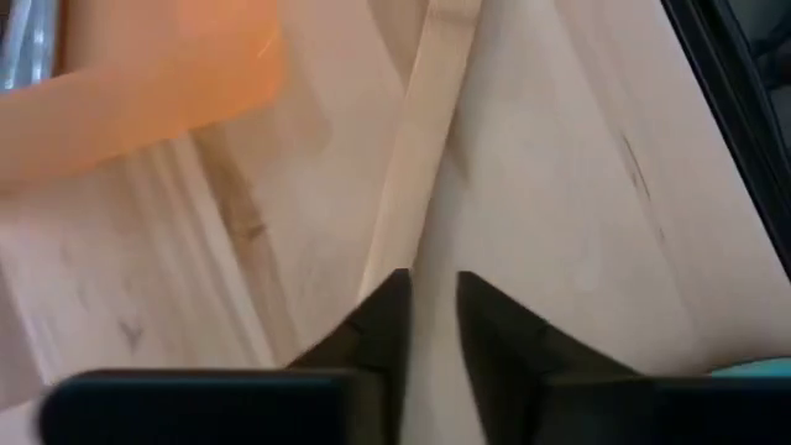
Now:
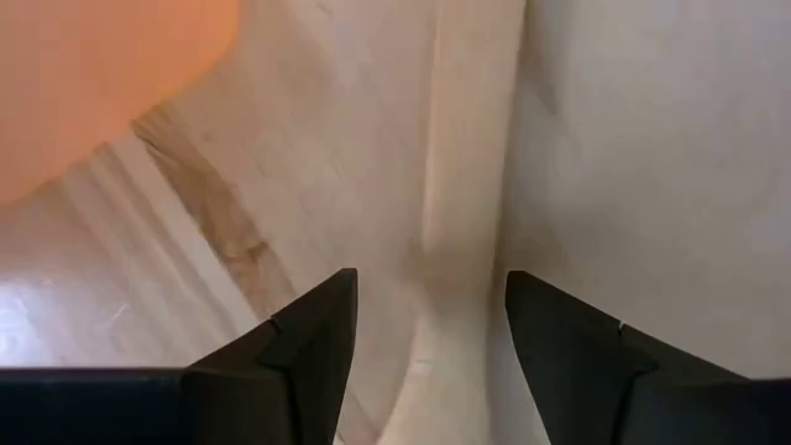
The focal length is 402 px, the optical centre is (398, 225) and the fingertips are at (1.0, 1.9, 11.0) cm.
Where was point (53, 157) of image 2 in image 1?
[125, 141]
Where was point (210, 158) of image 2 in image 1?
[240, 165]
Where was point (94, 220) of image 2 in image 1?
[141, 191]
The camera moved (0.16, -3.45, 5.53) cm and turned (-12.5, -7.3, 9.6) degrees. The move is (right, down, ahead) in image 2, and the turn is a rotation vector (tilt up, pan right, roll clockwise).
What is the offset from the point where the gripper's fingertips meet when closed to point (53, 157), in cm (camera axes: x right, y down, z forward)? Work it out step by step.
Match in image 1: (125, 141)
Lens distortion: small
With the camera's turn undone = (125, 141) rotated by (12.5, 7.3, -9.6) degrees = (165, 98)
Shift in x = 165 - 53 = 112 px
Pixels from centre = 165 - 398 = -233 px
Depth = (focal length × move right - pixels from centre × move ahead) / shift = (402 × 0.16 - (-233) × 5.53) / 112 = (64.32 - (-1288.49)) / 112 = 1352.81 / 112 = 12.1 cm
Right of the camera = (x - centre x) × depth / focal length = (53 - 398) × 12.1 / 402 = -10.4 cm
Down from the camera = (y - centre y) × depth / focal length = (157 - 225) × 12.1 / 402 = -2.0 cm
Offset = (right, down, depth) - fingertips = (-10.4, -2.0, 12.1) - (1.0, 1.9, 11.0) = (-11.4, -3.9, 1.1) cm
Between the fingers? no
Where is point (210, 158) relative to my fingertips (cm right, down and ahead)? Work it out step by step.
Match in image 1: (240, 165)
Lens distortion: small
With the camera's turn undone = (240, 165) rotated by (12.5, 7.3, -9.6) degrees = (275, 100)
Shift in x = 275 - 210 = 65 px
Pixels from centre = 275 - 398 = -123 px
Depth = (focal length × move right - pixels from centre × move ahead) / shift = (402 × 0.16 - (-123) × 5.53) / 65 = (64.32 - (-680.19)) / 65 = 744.51 / 65 = 11.5 cm
Right of the camera = (x - centre x) × depth / focal length = (210 - 398) × 11.5 / 402 = -5.4 cm
Down from the camera = (y - centre y) × depth / focal length = (158 - 225) × 11.5 / 402 = -1.9 cm
Offset = (right, down, depth) - fingertips = (-5.4, -1.9, 11.5) - (1.0, 1.9, 11.0) = (-6.4, -3.8, 0.5) cm
Between the fingers? no
